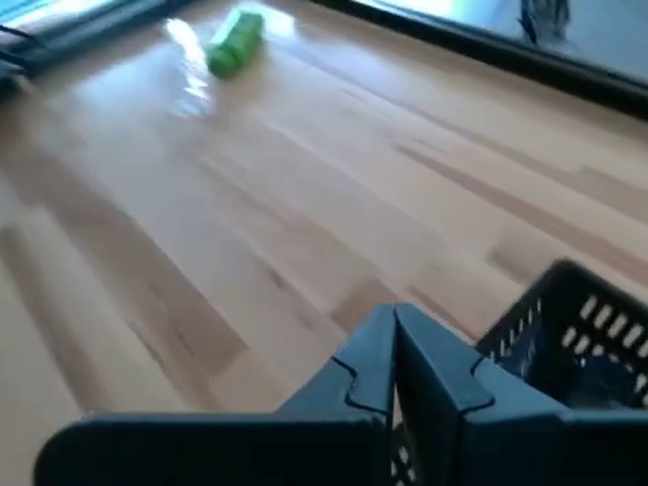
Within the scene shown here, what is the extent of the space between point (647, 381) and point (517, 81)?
0.906ft

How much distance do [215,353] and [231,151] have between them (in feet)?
0.60

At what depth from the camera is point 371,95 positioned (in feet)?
1.28

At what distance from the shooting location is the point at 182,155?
0.38 m

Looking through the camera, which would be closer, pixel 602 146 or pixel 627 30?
pixel 602 146

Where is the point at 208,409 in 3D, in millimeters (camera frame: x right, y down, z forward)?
(-61, 88, 236)

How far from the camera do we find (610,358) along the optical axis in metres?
0.19

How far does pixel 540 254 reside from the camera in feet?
0.85

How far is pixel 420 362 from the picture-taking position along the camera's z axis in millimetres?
76

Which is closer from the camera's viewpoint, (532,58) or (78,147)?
(532,58)

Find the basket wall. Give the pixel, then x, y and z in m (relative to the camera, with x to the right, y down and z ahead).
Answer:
[618,343], at (0.132, 0.045, 0.185)

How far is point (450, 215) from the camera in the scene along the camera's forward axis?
289 mm

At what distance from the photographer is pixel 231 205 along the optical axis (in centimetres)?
33.1

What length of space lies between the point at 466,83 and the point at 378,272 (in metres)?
0.21

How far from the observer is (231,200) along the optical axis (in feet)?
1.10

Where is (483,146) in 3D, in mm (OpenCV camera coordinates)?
(122, -74, 325)

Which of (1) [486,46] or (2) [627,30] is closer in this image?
(1) [486,46]
